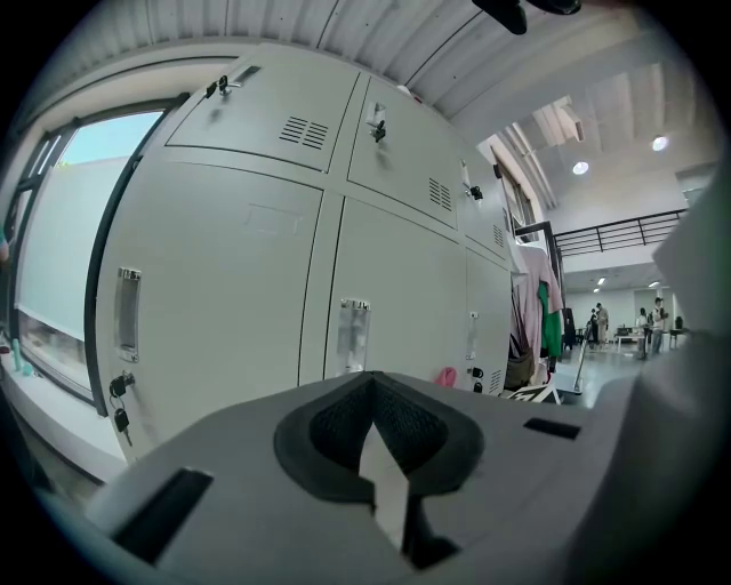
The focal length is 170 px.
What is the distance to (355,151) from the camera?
9.64 inches

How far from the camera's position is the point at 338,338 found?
0.706 ft

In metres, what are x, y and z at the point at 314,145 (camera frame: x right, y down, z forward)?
(-0.081, -0.224, 0.213)

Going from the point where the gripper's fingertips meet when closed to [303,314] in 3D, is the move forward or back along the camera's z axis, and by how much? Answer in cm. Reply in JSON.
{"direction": "forward", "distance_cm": 8.8}

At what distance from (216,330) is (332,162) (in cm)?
27.5

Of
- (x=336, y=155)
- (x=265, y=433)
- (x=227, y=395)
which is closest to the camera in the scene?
(x=265, y=433)

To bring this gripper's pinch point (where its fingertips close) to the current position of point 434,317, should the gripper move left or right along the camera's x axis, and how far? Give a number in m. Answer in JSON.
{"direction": "right", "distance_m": 0.114}

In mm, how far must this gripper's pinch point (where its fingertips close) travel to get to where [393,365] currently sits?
157

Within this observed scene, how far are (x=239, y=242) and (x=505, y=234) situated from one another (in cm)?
73.4

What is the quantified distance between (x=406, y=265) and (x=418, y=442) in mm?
240

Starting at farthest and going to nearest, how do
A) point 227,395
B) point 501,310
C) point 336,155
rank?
point 501,310 > point 336,155 > point 227,395

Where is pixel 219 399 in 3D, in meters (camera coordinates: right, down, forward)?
(-0.170, 0.125, 0.143)

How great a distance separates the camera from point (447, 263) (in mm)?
323

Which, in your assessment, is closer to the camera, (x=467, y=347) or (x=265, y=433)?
(x=265, y=433)

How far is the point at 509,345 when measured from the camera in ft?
2.877

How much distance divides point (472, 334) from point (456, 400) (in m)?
0.346

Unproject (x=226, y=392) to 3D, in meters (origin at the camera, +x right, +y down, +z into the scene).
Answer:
(-0.161, 0.116, 0.148)

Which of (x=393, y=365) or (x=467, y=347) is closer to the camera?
(x=393, y=365)

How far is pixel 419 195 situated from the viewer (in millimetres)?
303

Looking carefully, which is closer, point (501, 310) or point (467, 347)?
point (467, 347)

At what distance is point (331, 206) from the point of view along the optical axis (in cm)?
22.1

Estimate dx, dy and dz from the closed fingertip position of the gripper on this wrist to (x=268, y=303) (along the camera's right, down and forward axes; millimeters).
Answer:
(-119, -39, 70)

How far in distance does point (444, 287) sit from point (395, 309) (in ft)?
0.409

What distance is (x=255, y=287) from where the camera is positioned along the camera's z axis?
0.571 ft

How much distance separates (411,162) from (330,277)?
29.8 centimetres

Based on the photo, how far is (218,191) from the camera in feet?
0.505

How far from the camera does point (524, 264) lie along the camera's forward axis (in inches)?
36.32
